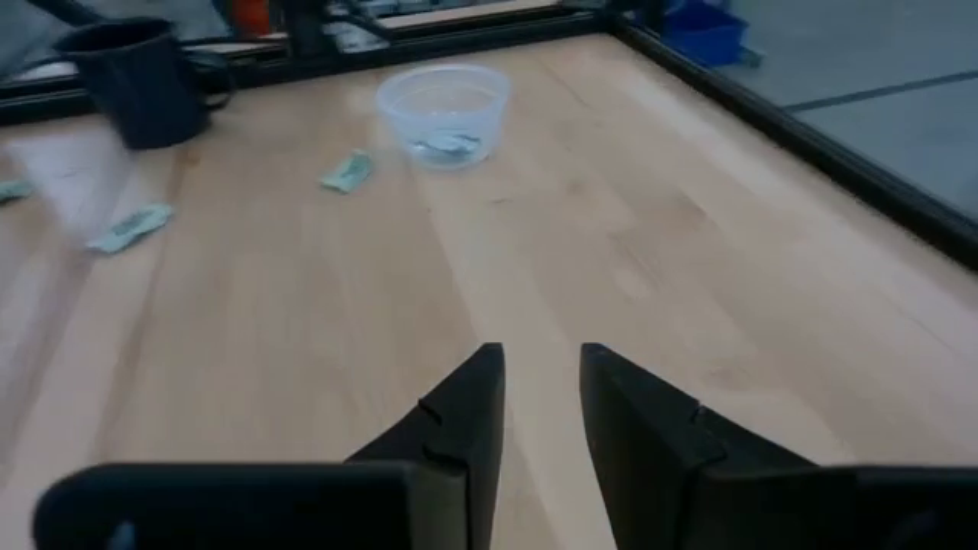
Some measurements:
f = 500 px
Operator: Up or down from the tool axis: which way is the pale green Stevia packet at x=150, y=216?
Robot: down
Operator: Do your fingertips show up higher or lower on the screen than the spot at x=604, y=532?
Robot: higher
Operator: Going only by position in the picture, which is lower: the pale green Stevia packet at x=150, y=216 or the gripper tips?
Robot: the gripper tips
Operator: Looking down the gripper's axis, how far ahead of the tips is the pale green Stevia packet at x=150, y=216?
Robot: about 10.6 inches
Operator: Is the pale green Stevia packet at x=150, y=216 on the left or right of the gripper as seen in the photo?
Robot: left
